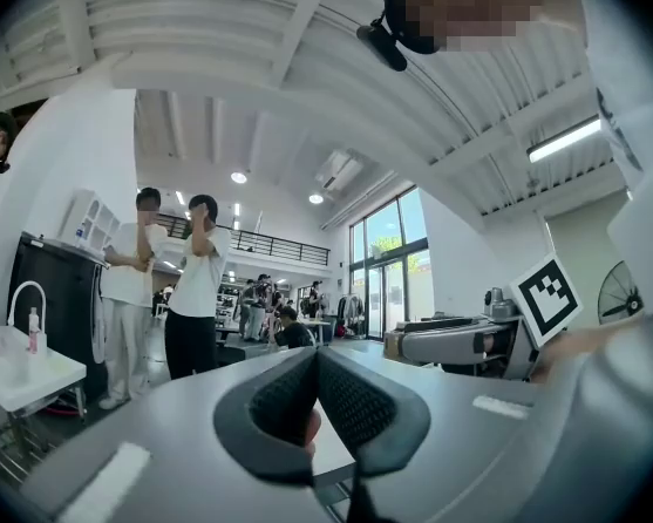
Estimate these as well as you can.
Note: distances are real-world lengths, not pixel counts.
The Euclidean distance from the point at (360,334) to the point at (335,316) measures 1.22 metres.
The camera depth at the point at (243,109) is 3.78 metres.
The distance from the camera to the point at (360,334) is 5.35 metres.
